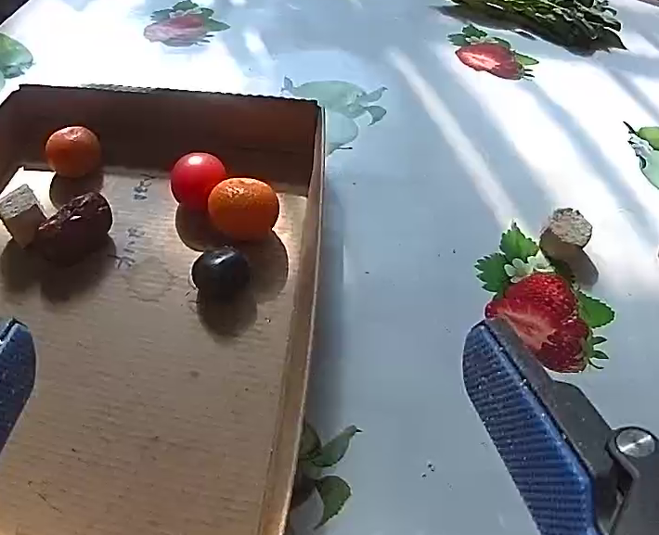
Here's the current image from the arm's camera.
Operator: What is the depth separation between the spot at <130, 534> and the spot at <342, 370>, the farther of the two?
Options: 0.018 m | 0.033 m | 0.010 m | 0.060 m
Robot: 0.060 m
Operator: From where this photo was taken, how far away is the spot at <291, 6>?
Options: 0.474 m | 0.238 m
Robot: 0.474 m
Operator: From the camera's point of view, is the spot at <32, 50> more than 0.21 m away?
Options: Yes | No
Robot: Yes
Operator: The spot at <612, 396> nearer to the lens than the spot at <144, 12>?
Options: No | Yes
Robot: Yes
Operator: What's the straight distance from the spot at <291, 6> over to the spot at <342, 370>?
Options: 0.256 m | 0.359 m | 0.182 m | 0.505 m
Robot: 0.359 m
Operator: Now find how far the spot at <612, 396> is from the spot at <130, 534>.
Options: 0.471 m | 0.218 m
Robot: 0.218 m
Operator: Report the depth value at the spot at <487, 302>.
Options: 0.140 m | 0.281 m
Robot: 0.281 m
